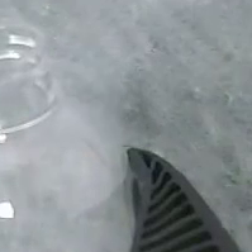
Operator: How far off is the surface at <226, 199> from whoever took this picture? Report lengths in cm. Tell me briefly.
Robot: The depth is 23.5 centimetres.
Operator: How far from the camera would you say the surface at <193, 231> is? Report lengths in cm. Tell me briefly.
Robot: I'd estimate 10.7 centimetres.
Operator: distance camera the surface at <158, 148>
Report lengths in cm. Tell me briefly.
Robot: Looks like 24.3 centimetres.
